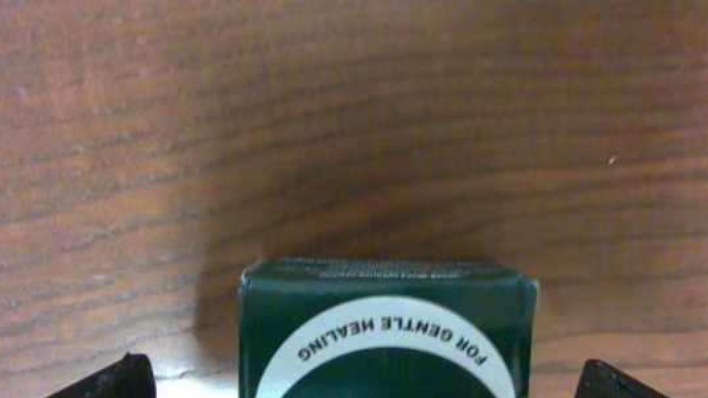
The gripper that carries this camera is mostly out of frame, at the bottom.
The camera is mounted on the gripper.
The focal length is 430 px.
To have my jaws aim straight at the dark green box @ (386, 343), which way in my camera view: up or down?
up
How far does the dark green box lie from the point of view of this shot, in centimetres? Roughly is fine.
9
